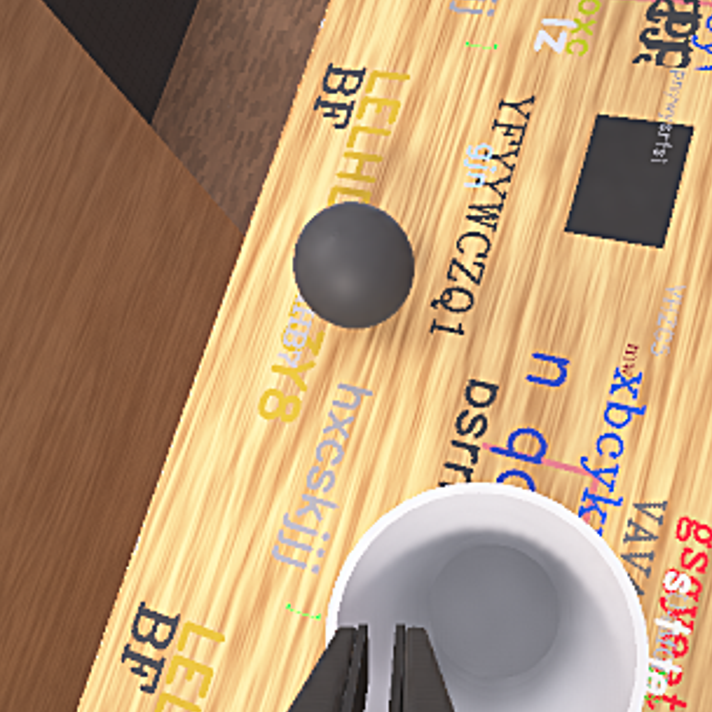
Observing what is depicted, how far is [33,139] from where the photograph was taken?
59.8 centimetres

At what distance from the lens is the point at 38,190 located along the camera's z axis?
608mm

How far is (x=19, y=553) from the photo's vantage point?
2.092 feet

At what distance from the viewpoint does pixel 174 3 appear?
1676 millimetres

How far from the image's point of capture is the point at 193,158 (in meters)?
1.591

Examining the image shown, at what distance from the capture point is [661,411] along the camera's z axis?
24.4 cm

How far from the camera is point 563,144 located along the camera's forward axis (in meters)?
0.304
